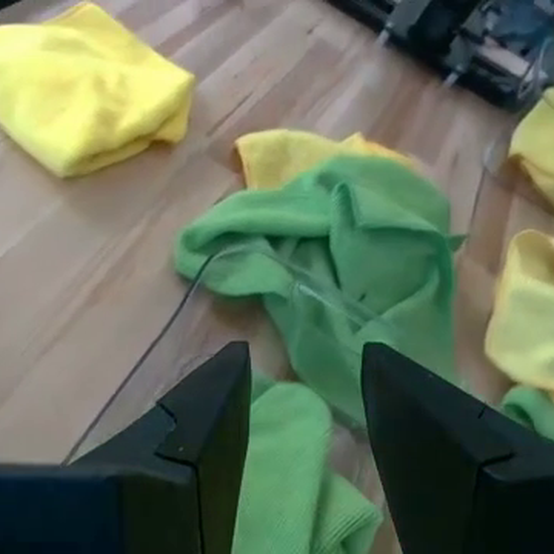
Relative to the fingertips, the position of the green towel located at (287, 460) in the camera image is lower.
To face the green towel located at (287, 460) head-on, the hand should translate 0 inches left and 5 inches down.
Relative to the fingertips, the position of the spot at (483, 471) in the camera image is lower.
